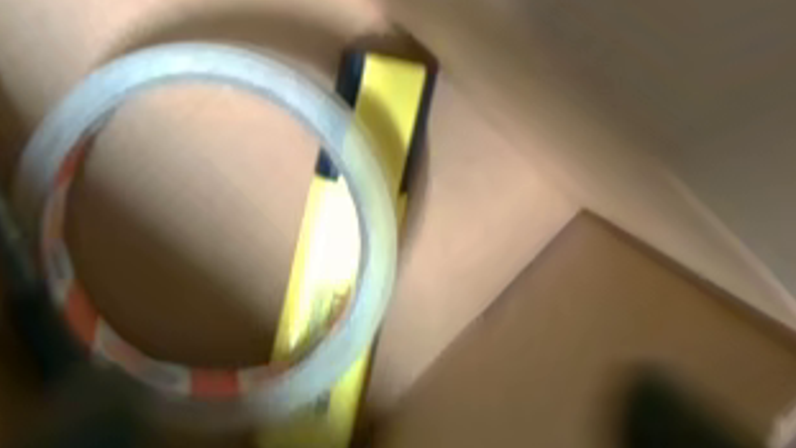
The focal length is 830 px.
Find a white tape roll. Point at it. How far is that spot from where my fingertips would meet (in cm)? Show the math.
Where the fingertips would meet: at (361, 427), depth ≈ 9.5 cm
White tape roll: at (259, 392), depth ≈ 20.2 cm
Forward = object depth − fingertip depth = 20.2 − 9.5 = 10.7 cm
Right of the fingertips ≈ -2.5 cm
Down from the fingertips ≈ 3.1 cm
Distance = √(forward² + right² + down²) = √(10.7² + (-2.5)² + 3.1²) = 11.4 cm
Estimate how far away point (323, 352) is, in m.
0.20
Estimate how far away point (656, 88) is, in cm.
12.6
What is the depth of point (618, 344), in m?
0.18
